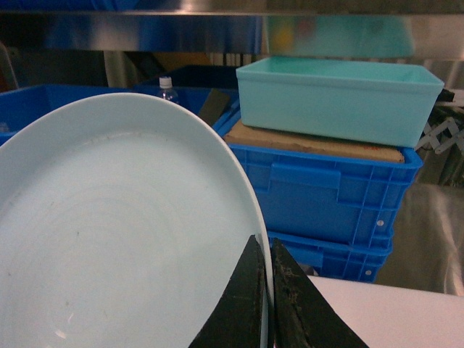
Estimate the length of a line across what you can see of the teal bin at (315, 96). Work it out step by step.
Real size: about 30.2 cm
Opposite edges: (239, 89), (431, 108)
Size in pixels = sqrt((431 - 239)^2 + (108 - 89)^2) = 193 px
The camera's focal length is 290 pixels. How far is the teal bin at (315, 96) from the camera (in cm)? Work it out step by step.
Distance = focal length * real size / size in pixels = 290 * 30.2 / 193 = 45.4 cm
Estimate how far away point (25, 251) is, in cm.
13.8
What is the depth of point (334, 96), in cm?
46.1
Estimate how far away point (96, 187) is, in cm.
14.2
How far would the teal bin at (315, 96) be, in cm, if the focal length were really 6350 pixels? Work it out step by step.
Distance = focal length * real size / size in pixels = 6350 * 30.2 / 193 = 993.6 cm
